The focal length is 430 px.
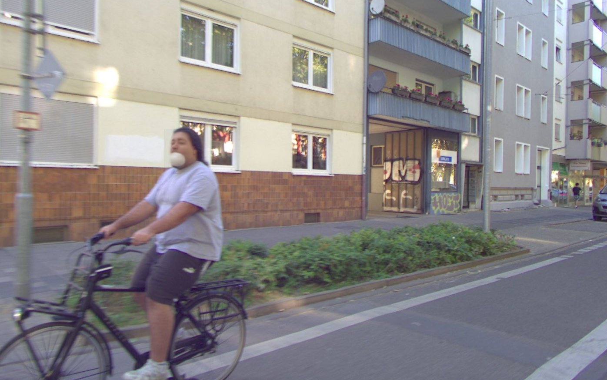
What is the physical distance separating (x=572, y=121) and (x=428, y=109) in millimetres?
20638

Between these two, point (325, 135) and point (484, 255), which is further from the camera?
point (325, 135)

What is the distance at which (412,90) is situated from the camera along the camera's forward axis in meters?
17.4

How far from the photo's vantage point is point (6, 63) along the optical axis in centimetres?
834

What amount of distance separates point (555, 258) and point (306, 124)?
7902 mm

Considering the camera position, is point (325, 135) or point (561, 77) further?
point (561, 77)

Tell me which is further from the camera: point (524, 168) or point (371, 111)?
point (524, 168)

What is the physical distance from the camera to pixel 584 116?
109 ft

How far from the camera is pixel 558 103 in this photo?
103 feet

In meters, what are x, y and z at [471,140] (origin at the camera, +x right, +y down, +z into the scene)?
(8.51, -2.43, 22.42)

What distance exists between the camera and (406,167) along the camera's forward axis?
20353mm

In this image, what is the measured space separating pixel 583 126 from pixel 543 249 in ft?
98.6

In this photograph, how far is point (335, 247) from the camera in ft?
25.7

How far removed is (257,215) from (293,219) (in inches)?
58.6

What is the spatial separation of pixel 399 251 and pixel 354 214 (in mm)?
8224

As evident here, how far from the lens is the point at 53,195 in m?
9.01

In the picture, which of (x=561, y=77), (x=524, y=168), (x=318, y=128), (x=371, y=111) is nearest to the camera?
(x=318, y=128)

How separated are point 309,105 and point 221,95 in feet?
11.3

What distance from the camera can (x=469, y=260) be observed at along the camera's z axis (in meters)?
8.95

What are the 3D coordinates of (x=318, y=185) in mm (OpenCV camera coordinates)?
(484, -152, 14643)

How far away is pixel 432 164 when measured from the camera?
19.7 m

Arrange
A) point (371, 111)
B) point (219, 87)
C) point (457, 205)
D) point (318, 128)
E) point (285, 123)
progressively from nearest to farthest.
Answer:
point (219, 87) < point (285, 123) < point (318, 128) < point (371, 111) < point (457, 205)

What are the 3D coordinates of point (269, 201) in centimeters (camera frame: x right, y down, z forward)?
(-105, 33, 1319)
